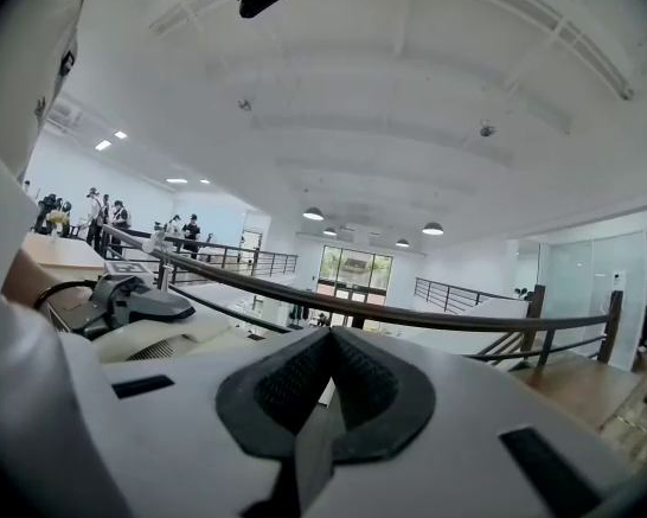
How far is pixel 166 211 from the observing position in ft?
18.49

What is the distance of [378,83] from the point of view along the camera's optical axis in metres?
1.78

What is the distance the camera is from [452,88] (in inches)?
56.60

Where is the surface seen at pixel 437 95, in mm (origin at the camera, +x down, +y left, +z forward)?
(-2324, -1646, 1651)

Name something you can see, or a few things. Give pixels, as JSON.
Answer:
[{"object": "telephone", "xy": [177, 343]}]

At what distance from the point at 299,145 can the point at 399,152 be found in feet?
7.65

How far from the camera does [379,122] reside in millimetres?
2608

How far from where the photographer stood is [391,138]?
2888mm

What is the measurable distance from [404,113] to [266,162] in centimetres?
371.1

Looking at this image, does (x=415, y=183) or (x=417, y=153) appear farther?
(x=415, y=183)

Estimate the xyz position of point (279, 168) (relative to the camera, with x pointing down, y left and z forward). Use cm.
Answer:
(-275.8, 140.6, 502.5)

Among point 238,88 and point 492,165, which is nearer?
point 238,88

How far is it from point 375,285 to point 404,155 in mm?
4977

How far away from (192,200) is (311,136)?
17.866 feet

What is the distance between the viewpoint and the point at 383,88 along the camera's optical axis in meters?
1.84

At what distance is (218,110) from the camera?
2.48 metres

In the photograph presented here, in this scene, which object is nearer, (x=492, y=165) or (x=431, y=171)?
(x=492, y=165)

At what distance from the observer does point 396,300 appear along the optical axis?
22.563 ft
